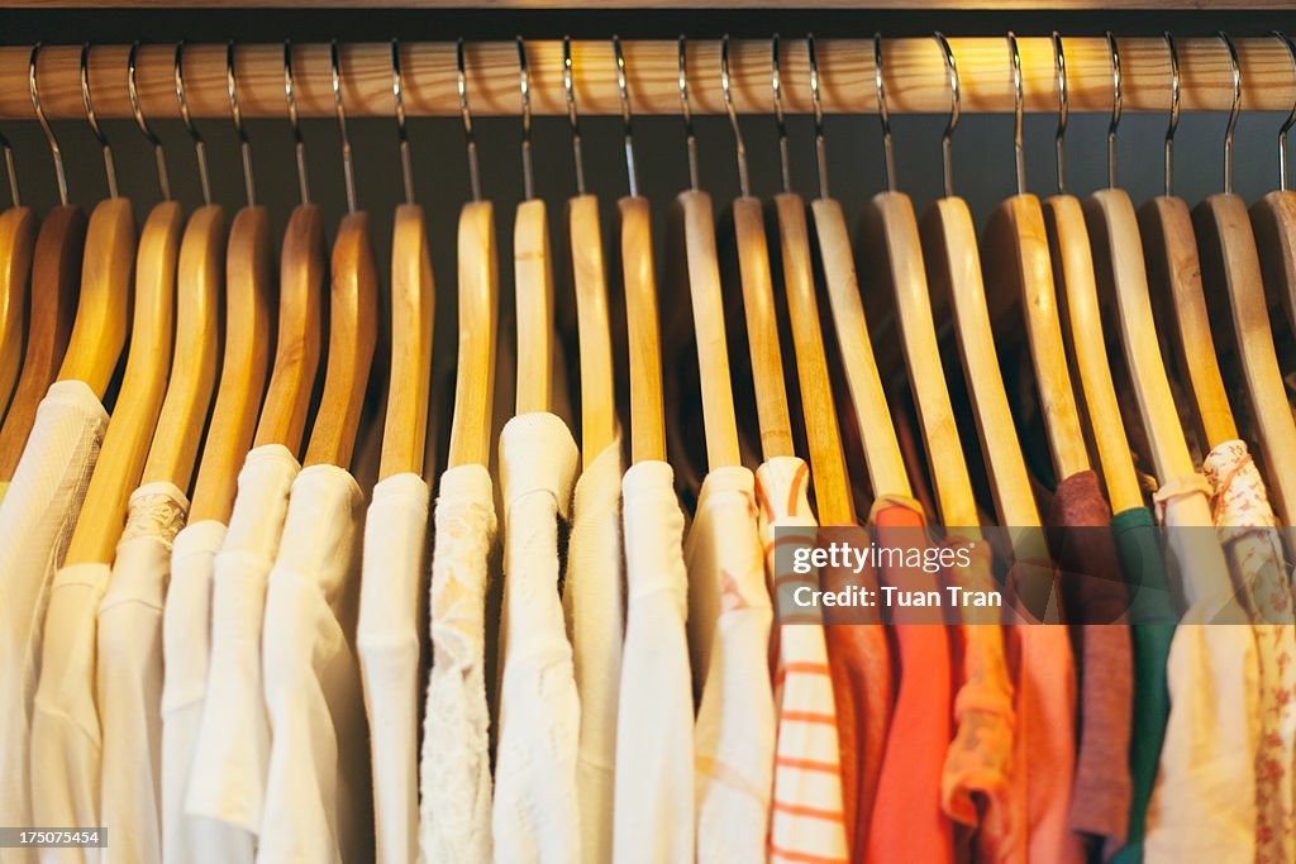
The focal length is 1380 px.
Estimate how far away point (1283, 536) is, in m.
0.478
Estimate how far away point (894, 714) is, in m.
0.438
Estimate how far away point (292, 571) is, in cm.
43.6
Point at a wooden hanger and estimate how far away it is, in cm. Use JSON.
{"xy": [915, 329], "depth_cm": 50.5}
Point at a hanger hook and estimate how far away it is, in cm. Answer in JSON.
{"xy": [342, 124], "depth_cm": 53.9}
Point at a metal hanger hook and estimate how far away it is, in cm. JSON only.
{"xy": [400, 120], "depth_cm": 53.8}
